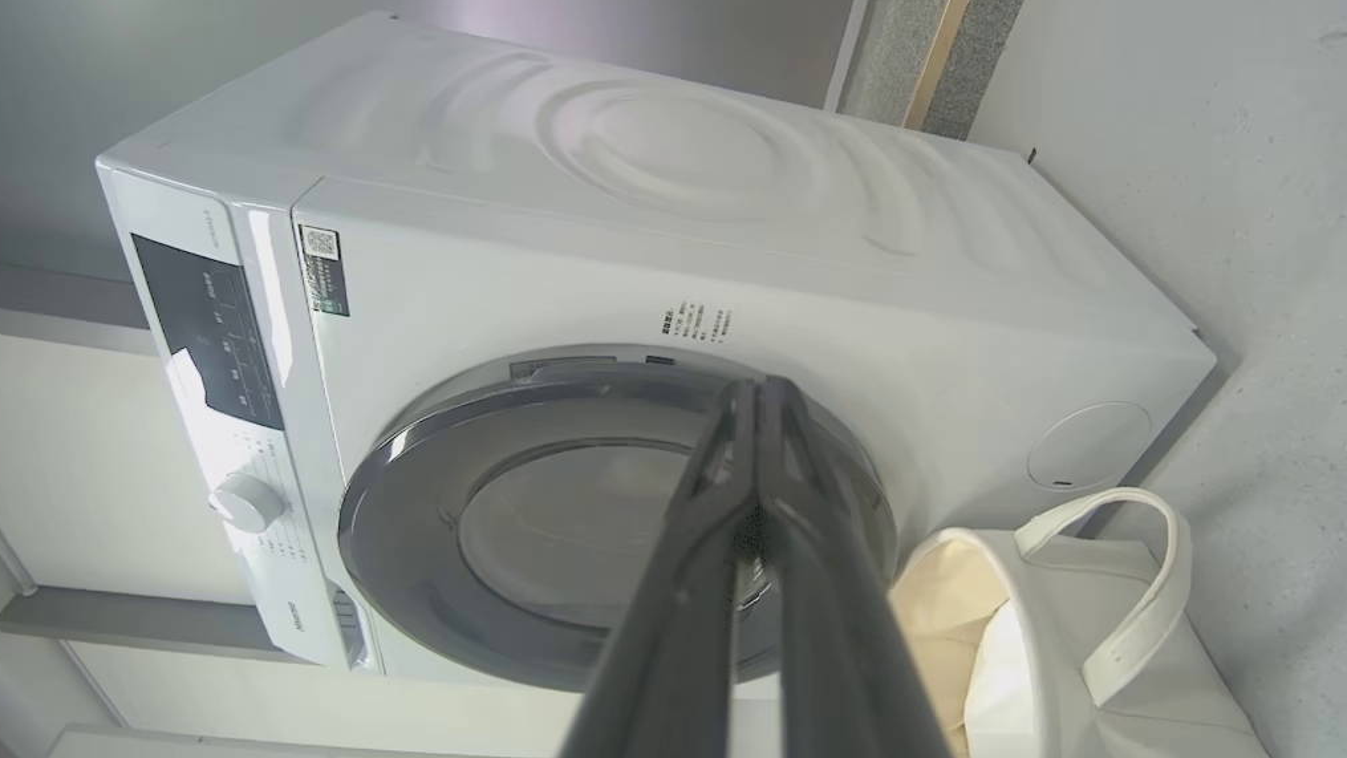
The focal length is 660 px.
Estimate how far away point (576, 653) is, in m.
0.682
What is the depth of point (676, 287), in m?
0.450
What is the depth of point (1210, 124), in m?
0.611
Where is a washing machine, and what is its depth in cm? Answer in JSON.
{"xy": [479, 238], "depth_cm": 42.7}
